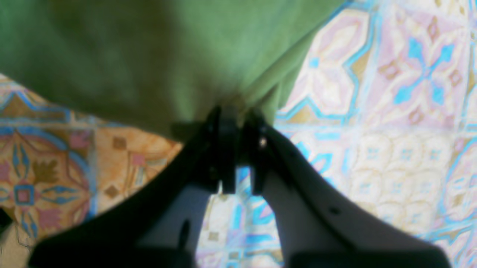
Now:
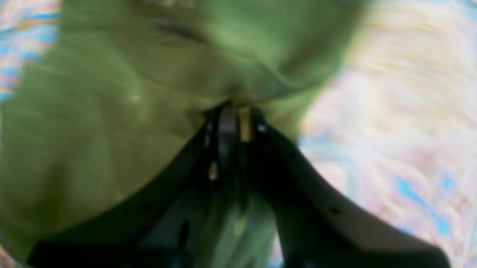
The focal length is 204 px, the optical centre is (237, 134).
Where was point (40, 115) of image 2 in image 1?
out of view
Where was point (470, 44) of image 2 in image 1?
out of view
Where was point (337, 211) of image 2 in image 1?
on the gripper
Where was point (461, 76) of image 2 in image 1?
out of view
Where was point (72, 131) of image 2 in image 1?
out of view
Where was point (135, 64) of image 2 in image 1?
out of view
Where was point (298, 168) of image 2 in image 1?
on the gripper
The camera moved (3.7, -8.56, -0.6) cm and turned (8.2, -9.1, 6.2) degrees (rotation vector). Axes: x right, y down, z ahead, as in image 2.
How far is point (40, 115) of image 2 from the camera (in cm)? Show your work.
Same point in image 1: out of view, so can't triangulate
Estimated depth: about 12.0 cm
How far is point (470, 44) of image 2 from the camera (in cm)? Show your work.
Same point in image 1: out of view, so can't triangulate
Estimated depth: about 13.4 cm
